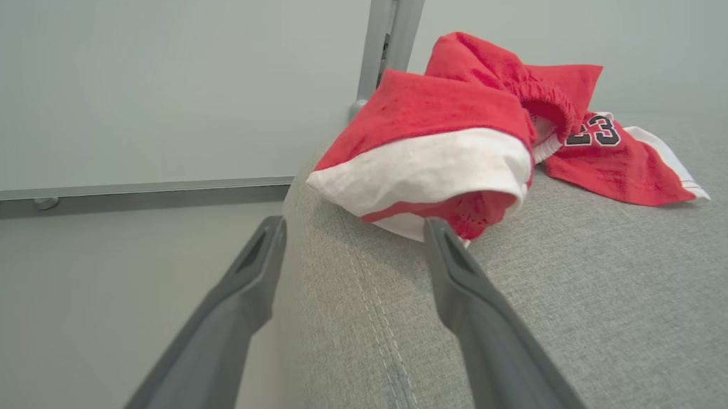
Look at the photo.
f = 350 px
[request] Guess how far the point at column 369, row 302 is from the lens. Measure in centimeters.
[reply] approx. 19.7 cm
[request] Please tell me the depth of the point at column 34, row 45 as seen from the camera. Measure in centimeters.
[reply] approx. 39.3 cm
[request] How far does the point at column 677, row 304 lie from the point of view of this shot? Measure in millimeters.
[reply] approx. 180 mm
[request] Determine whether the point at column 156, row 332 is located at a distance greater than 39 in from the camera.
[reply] no
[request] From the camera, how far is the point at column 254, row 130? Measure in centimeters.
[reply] approx. 56.4 cm
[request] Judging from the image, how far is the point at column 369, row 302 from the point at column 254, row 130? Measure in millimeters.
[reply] approx. 449 mm
